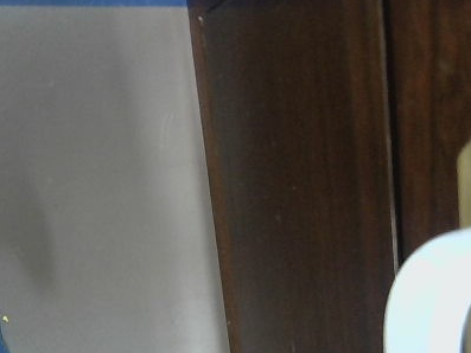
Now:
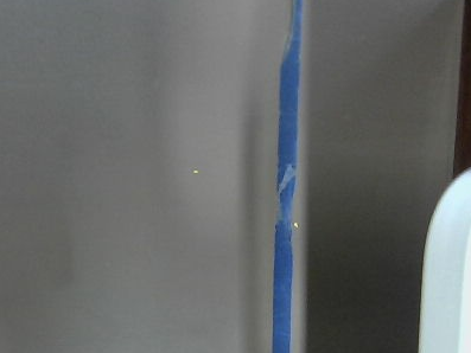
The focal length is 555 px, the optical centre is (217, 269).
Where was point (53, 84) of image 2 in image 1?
out of view
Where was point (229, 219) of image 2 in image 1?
out of view
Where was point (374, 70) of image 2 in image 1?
[74, 122]
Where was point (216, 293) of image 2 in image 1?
out of view
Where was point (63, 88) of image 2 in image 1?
out of view
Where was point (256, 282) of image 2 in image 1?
out of view
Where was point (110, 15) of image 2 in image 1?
out of view
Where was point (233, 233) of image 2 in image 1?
out of view
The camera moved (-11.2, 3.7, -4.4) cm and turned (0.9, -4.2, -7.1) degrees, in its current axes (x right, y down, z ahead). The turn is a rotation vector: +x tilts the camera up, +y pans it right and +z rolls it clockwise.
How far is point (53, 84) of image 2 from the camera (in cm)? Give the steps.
In image 1: out of view, so can't triangulate
Estimated depth ≈ 22.8 cm
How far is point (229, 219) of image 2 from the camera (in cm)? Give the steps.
In image 1: out of view, so can't triangulate
Estimated depth ≈ 26.6 cm
